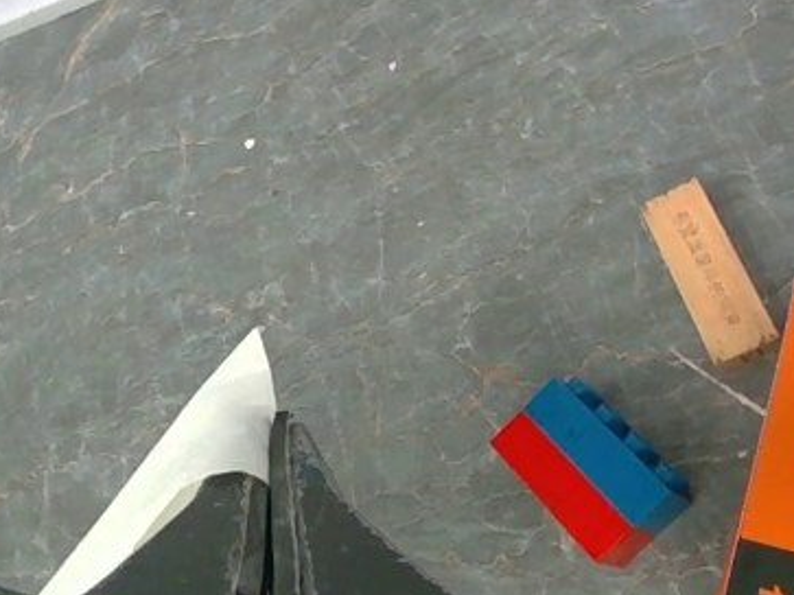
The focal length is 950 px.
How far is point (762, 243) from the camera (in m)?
0.369
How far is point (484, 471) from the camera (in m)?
0.415
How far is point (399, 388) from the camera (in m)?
0.452
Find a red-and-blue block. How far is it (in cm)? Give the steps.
Pixel: (598, 475)
Edge pixels: (528, 407), (654, 534)
Size in pixels = √((654 - 528)² + (534 - 407)²) = 179 px
True size ≈ 6.6 cm
Distance = focal length × true size / size in pixels = 950 × 6.6 / 179 = 35.0 cm
